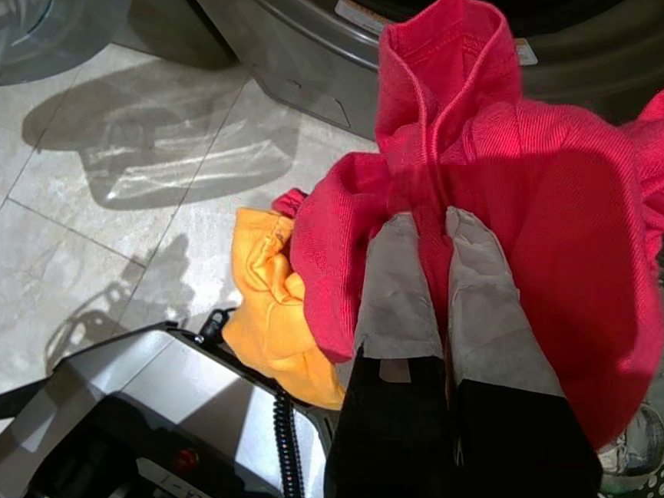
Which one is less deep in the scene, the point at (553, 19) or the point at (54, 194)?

the point at (553, 19)

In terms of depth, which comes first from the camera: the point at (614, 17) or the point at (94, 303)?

the point at (614, 17)

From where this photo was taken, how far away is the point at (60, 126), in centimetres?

104 cm

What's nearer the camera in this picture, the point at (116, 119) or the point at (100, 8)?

the point at (100, 8)

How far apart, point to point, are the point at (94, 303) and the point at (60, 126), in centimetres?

36 cm

